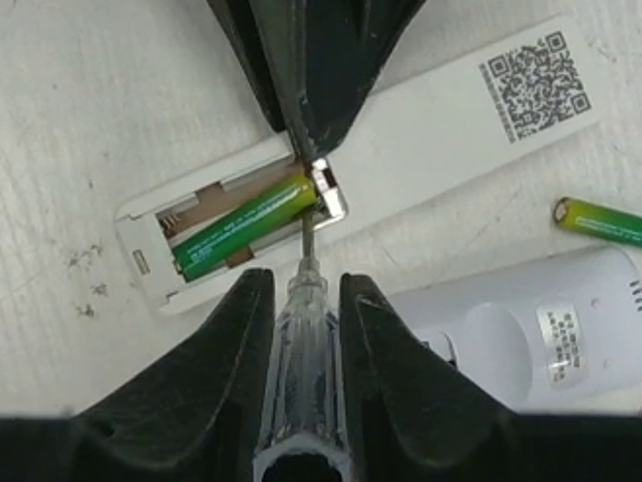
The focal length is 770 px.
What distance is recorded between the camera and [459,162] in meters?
0.22

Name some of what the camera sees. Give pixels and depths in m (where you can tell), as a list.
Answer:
- clear-handled pick [299,317]
- white plastic remote [422,131]: 0.221 m
- green cylindrical battery [244,223]: 0.215 m

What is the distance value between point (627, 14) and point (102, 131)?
0.17 meters

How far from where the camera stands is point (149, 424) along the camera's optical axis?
79mm

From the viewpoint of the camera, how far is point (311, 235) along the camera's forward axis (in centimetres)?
21.1

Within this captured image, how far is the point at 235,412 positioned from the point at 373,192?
14.3 cm

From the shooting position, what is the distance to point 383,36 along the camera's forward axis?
0.20m

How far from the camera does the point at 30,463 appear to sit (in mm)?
33

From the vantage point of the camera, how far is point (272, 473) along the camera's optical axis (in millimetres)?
101

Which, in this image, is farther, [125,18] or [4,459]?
[125,18]

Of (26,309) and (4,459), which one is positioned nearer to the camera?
(4,459)

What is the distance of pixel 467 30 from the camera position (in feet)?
0.80

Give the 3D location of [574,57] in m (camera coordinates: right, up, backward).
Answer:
(0.076, 0.055, -0.227)

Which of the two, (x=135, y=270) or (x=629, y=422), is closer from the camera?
(x=629, y=422)

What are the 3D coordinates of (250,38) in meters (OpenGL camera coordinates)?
(-0.019, 0.054, -0.202)

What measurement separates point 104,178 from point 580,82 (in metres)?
0.14

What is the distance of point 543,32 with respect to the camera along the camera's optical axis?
22.5 centimetres
